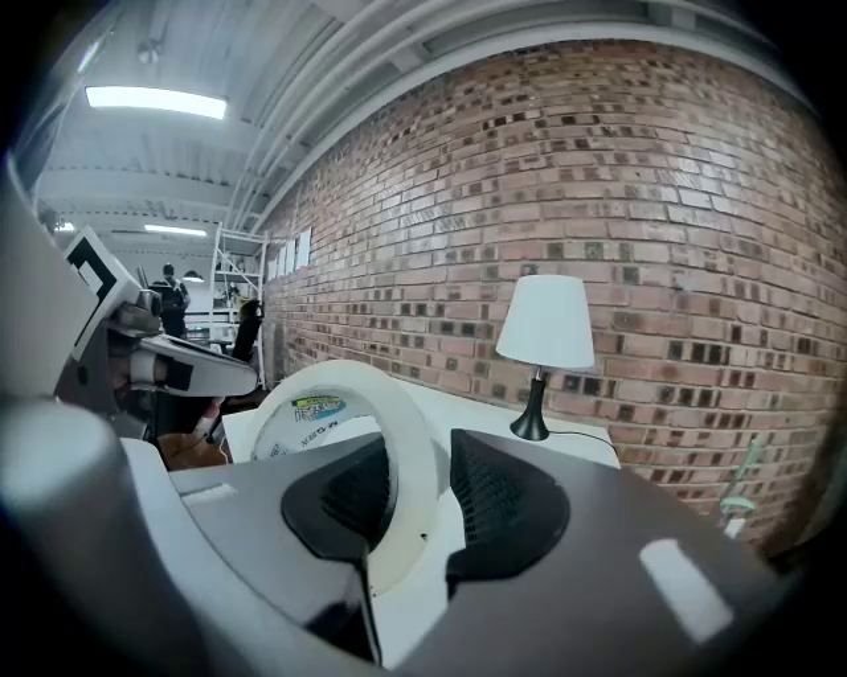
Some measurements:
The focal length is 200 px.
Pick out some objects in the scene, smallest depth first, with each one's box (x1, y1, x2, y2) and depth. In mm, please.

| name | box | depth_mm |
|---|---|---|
| white table lamp | [496, 275, 594, 440] | 331 |
| white paper sheet | [296, 229, 311, 270] | 1285 |

